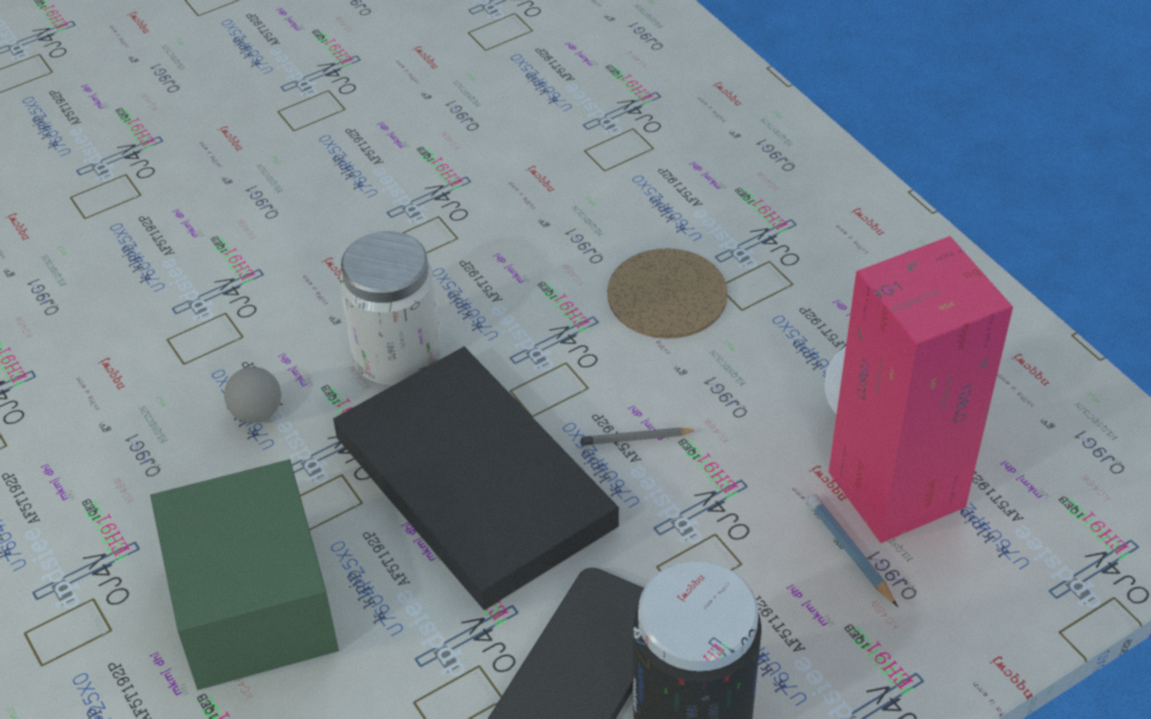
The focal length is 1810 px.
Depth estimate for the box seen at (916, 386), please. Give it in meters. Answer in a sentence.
From the viewpoint of this photo, the box seen at (916, 386) is 1.17 m away.
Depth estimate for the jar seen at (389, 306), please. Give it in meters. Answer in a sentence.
From the viewpoint of this photo, the jar seen at (389, 306) is 1.33 m away.
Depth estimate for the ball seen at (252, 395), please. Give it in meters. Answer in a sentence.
From the viewpoint of this photo, the ball seen at (252, 395) is 1.35 m away.
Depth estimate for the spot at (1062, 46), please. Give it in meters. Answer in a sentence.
From the viewpoint of this photo, the spot at (1062, 46) is 2.83 m away.
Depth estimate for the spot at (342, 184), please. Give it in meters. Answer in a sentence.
From the viewpoint of this photo, the spot at (342, 184) is 1.56 m away.
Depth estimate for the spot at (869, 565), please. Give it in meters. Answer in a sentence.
From the viewpoint of this photo, the spot at (869, 565) is 1.27 m away.
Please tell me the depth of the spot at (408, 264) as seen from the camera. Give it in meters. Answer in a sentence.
Judging by eye, the spot at (408, 264) is 1.34 m from the camera.
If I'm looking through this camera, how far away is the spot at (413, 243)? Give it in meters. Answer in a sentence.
The distance from the camera to the spot at (413, 243) is 1.35 m.
